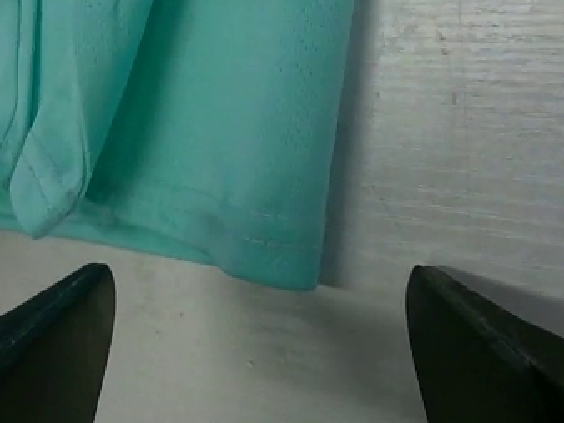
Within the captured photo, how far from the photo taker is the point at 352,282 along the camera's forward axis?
6.36 inches

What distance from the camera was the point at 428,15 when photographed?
0.475 ft

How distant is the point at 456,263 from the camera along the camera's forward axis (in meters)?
0.148

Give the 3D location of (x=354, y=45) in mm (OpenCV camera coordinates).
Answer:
(17, -39, 154)

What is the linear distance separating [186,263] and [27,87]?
0.071 meters

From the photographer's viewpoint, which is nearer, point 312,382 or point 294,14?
point 294,14

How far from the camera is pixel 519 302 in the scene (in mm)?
142

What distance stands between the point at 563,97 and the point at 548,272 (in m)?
0.036

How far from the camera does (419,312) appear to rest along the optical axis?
0.137 meters

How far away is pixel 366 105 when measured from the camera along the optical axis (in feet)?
0.507

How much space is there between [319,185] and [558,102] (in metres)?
0.054

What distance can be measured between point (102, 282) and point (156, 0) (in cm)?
8.0

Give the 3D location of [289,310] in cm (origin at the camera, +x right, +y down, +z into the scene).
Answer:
(0.2, 2.6, 17.1)

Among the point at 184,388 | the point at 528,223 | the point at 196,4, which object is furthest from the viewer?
the point at 184,388

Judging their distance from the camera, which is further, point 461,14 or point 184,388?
point 184,388

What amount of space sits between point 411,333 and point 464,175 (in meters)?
0.037

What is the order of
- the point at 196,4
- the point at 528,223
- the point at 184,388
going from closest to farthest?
the point at 528,223
the point at 196,4
the point at 184,388

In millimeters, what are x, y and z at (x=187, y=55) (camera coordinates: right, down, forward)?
(-25, -41, 172)

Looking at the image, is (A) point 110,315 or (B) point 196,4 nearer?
(A) point 110,315

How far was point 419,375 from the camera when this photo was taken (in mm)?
138

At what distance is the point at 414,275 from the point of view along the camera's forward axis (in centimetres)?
14.2

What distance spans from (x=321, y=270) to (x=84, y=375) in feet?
0.211

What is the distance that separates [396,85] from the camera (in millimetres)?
150
